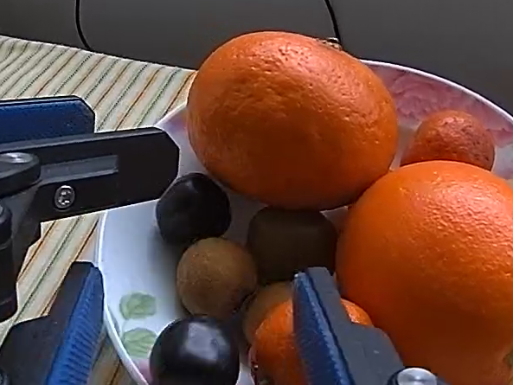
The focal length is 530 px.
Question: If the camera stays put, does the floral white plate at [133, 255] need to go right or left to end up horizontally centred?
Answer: Right

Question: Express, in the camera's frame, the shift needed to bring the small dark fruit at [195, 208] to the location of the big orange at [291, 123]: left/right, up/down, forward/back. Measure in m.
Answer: Right 0.028 m; up 0.028 m; back 0.026 m

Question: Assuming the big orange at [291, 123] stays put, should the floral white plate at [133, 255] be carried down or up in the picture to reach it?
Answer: Up

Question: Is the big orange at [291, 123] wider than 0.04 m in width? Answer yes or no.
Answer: Yes

